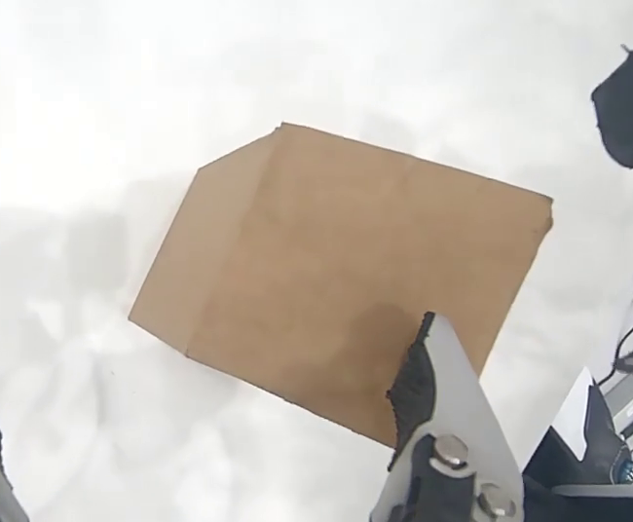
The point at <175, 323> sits 15.6 cm from the camera.
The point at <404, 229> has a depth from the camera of 14.3 cm.
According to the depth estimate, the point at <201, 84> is 21.9 cm from the camera.
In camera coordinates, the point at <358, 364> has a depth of 13.5 cm.
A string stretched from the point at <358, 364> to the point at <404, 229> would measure 4.0 cm.
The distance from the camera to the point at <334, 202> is 14.5 cm.
